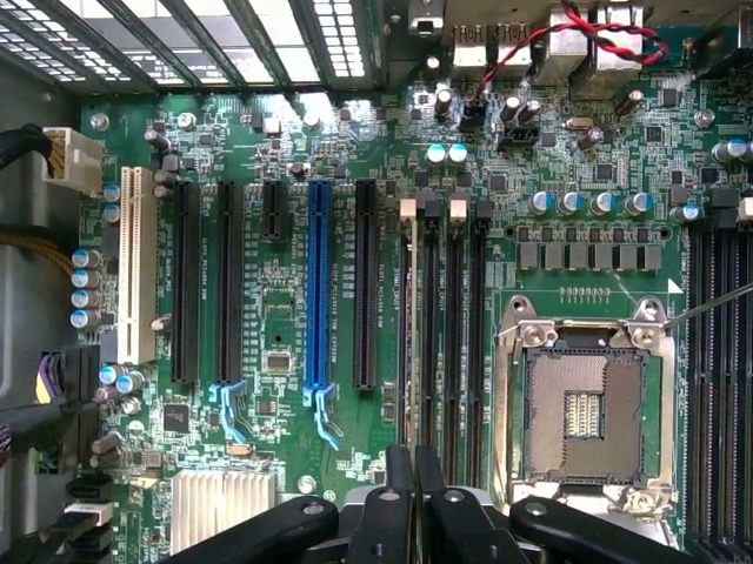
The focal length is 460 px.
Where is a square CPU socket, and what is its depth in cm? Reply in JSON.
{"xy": [584, 393], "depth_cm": 20.0}
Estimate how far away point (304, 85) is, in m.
0.206
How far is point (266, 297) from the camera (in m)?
0.211
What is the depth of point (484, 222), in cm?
19.2
